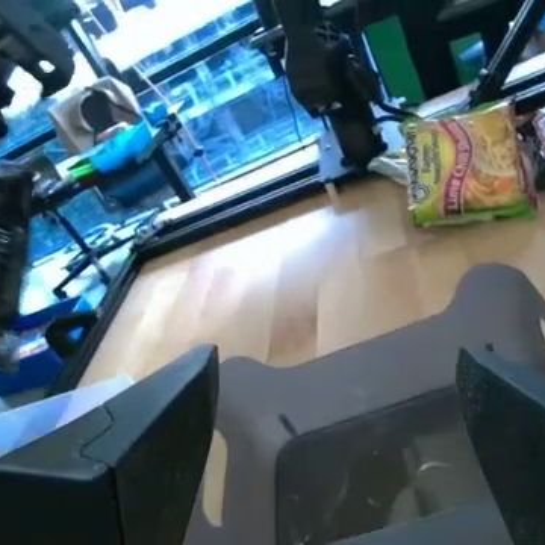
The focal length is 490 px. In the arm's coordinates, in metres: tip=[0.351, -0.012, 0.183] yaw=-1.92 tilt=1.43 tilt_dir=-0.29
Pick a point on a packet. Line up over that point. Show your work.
Packet: pixel (473, 186)
Where the gripper would land: below the image
Gap right in the image ≈ 0.115 m
Gap up in the image ≈ 0.337 m
Image right, in the arm's axes = (cos(yaw), sin(yaw)) = (cos(-1.92), sin(-1.92)) = (-0.342, -0.940)
Image up, in the arm's axes = (-sin(yaw), cos(yaw)) = (0.940, -0.342)
Move = gap right × image right + gap up × image up = 0.115 × (-0.342, -0.940) + 0.337 × (0.940, -0.342) = (0.277, -0.223) m
New position = tip + move = (0.351, -0.012) + (0.277, -0.223) = (0.628, -0.235) m
Distance to move = √(0.277² + (-0.223)²) = 0.356 m
Lined up before the move (within 0.02 m)? 0.356 ≥ 0.02, so no
